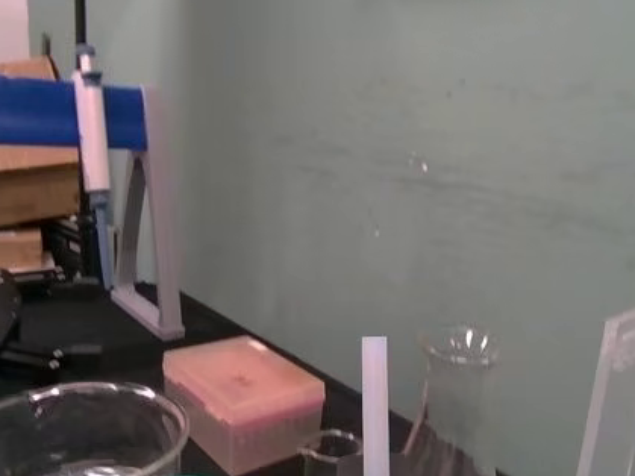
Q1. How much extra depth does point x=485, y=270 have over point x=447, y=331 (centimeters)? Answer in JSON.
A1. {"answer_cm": 45.9}

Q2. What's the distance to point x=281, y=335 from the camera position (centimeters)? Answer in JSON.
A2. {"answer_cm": 116.3}

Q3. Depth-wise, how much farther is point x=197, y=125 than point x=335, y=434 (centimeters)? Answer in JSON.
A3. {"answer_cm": 95.4}

